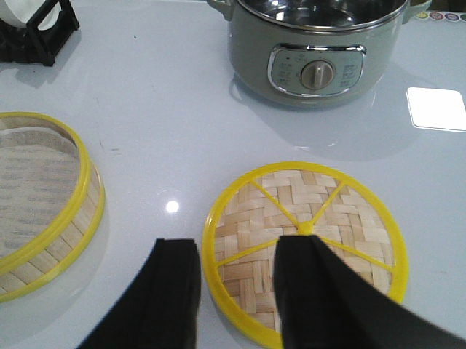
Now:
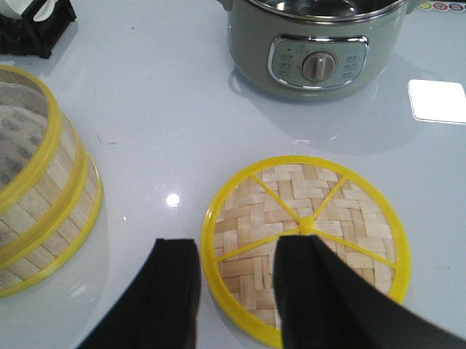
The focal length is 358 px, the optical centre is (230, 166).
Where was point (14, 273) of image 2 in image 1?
[18, 276]
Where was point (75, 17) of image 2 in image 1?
[78, 26]
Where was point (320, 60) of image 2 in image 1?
[318, 69]
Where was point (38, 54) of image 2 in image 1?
[42, 62]
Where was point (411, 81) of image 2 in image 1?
[409, 89]
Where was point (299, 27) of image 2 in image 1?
[298, 37]
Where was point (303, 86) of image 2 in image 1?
[302, 94]
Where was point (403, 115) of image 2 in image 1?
[400, 122]
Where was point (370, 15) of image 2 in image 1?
[367, 25]
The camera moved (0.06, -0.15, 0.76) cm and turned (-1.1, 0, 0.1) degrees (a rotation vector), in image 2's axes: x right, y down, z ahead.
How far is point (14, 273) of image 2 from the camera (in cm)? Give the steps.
Same point in image 1: (18, 276)
Lens distortion: small
Corrected for the turn = (18, 276) rotated by (1.1, 0, -0.1) degrees = (19, 269)
Parallax in x = 19 - 14 = 5 px, too small to triangulate
Depth ≈ 34.9 cm
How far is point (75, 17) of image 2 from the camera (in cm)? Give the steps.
Same point in image 1: (78, 26)
Lens distortion: small
Corrected for the turn = (78, 26) rotated by (1.1, 0, -0.1) degrees = (77, 18)
Parallax in x = 77 - 75 = 2 px, too small to triangulate
Depth ≈ 66.2 cm
